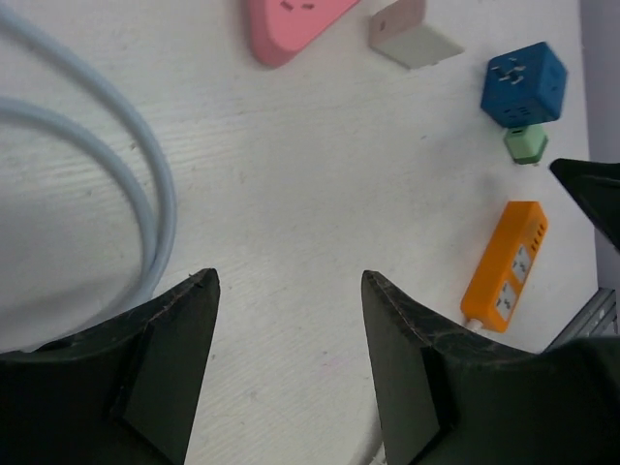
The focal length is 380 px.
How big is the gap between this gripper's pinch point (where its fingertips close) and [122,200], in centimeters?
11.9

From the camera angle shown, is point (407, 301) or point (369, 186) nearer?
point (407, 301)

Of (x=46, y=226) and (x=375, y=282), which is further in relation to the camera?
(x=46, y=226)

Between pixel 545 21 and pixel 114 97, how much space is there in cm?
55.2

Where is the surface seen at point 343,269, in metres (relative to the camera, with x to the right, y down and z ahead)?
(0.033, 0.027, 0.310)

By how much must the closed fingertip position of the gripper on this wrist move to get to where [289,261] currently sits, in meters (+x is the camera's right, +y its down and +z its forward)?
(-0.005, 0.001, 0.129)

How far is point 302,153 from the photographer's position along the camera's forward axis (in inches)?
11.04

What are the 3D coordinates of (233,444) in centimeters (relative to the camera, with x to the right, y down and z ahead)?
(-4.7, 14.3, 26.0)

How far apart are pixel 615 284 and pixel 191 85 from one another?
2.627 feet

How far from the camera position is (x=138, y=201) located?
21.2 centimetres

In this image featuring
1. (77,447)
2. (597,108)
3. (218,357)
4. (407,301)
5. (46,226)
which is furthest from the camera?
(597,108)

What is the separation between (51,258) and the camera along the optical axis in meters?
0.19

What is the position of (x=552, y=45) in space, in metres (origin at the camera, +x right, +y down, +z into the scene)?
(0.339, -0.259, 0.510)

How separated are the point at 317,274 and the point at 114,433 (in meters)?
0.23

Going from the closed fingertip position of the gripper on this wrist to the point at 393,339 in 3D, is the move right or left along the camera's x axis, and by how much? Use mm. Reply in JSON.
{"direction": "right", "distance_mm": 28}

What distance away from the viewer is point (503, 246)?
42.3 cm

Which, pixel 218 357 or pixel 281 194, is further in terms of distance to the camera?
pixel 281 194

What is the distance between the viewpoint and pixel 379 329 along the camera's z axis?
0.376 ft

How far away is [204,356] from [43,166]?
0.14 m

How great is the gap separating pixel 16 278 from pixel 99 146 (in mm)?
77

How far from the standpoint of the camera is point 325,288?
0.30 m

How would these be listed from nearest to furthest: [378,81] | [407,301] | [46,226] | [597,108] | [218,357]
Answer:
[407,301] → [46,226] → [218,357] → [378,81] → [597,108]

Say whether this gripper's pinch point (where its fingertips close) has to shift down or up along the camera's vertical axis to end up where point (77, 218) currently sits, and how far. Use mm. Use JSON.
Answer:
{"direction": "up", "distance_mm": 26}

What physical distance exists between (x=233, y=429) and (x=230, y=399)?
0.02 meters

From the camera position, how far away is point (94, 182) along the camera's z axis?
0.663 feet

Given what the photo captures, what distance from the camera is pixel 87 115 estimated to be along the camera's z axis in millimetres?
199

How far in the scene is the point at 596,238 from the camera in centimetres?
66.6
